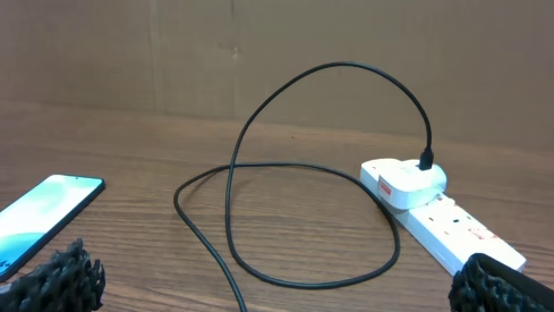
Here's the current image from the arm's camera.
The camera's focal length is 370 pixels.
What is the depth value of the surface at [371, 266]? [cm] ~35.2 cm
Which one's nearer, the surface at [232, 36] or the surface at [320, 211]? the surface at [320, 211]
What's the distance to the surface at [74, 145] from the camera position? [cm] ~55.9 cm
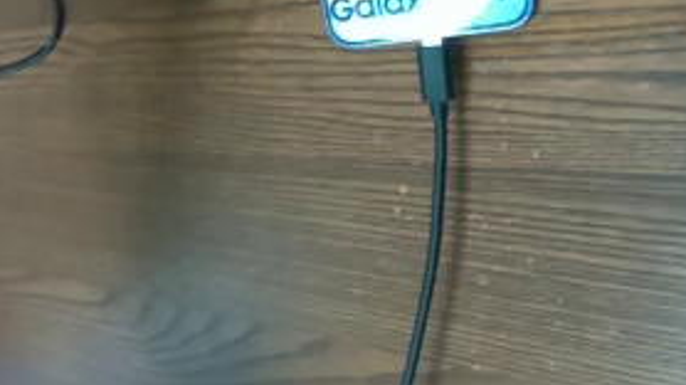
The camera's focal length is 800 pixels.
What is the depth value of the surface at [462, 341]? [cm] ~33.6 cm
Which one's nearer, the surface at [334, 16] or the surface at [166, 102]? the surface at [334, 16]
What's the distance to the surface at [647, 25] from the camera position? [cm] ~24.1 cm
